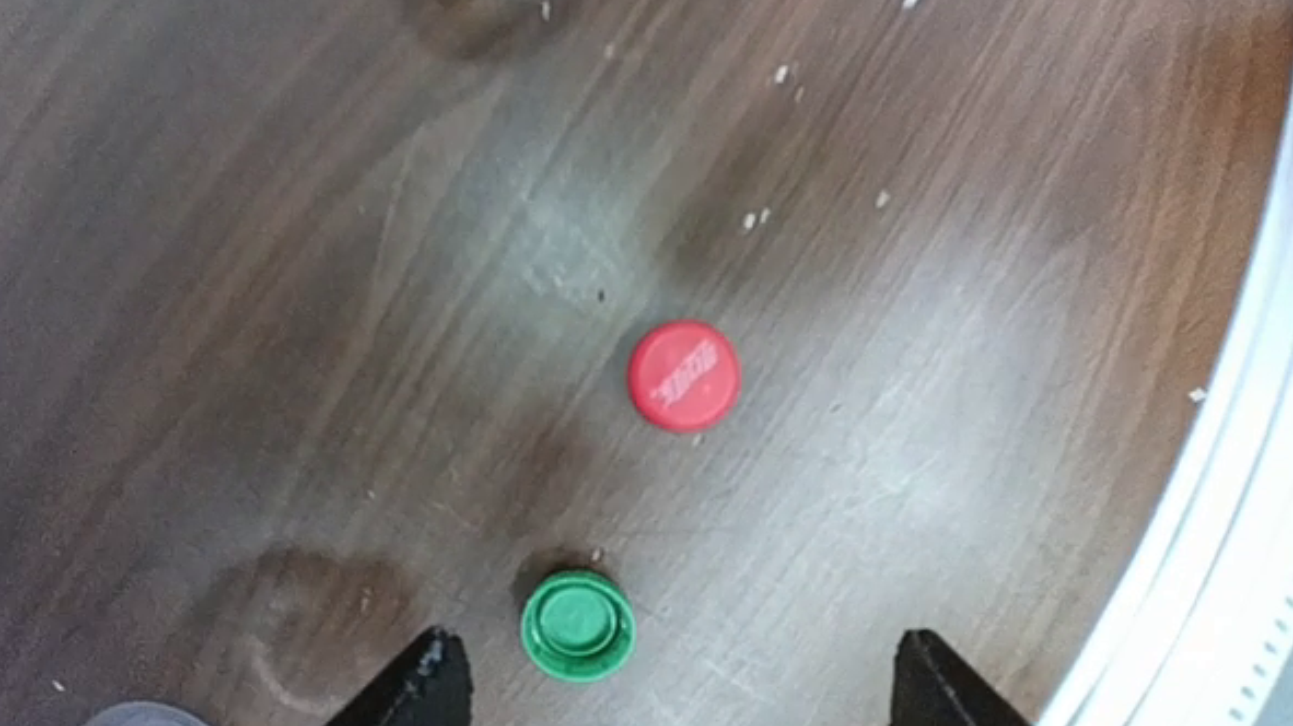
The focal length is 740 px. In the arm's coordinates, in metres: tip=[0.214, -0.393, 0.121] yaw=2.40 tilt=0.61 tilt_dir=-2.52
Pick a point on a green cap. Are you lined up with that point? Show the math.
Green cap: at (578, 626)
Where the gripper would land if it went straight down: (626, 542)
Offset right in the picture ≈ -0.014 m
Offset up in the picture ≈ -0.025 m
Picture right, in the arm's axes = (cos(yaw), sin(yaw)) = (cos(2.40), sin(2.40)) = (-0.737, 0.675)
Picture up, in the arm's axes = (-sin(yaw), cos(yaw)) = (-0.675, -0.737)
Move = offset right × picture right + offset up × picture up = -0.014 × (-0.737, 0.675) + (-0.025) × (-0.675, -0.737) = (0.027, 0.009) m
Goal = tip + move = (0.214, -0.393) + (0.027, 0.009) = (0.241, -0.384) m
Length of the move = √(0.027² + 0.009²) = 0.028 m
Lined up (within 0.02 m)? 0.028 ≥ 0.02, so no
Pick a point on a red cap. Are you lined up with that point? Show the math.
Red cap: at (683, 377)
Where the gripper would land if it went straight down: (626, 542)
Offset right in the picture ≈ 0.013 m
Offset up in the picture ≈ 0.046 m
Picture right, in the arm's axes = (cos(yaw), sin(yaw)) = (cos(2.40), sin(2.40)) = (-0.737, 0.675)
Picture up, in the arm's axes = (-sin(yaw), cos(yaw)) = (-0.675, -0.737)
Move = offset right × picture right + offset up × picture up = 0.013 × (-0.737, 0.675) + 0.046 × (-0.675, -0.737) = (-0.041, -0.025) m
Goal = tip + move = (0.214, -0.393) + (-0.041, -0.025) = (0.173, -0.418) m
Length of the move = √((-0.041)² + (-0.025)²) = 0.048 m
Lined up (within 0.02 m)? 0.048 ≥ 0.02, so no
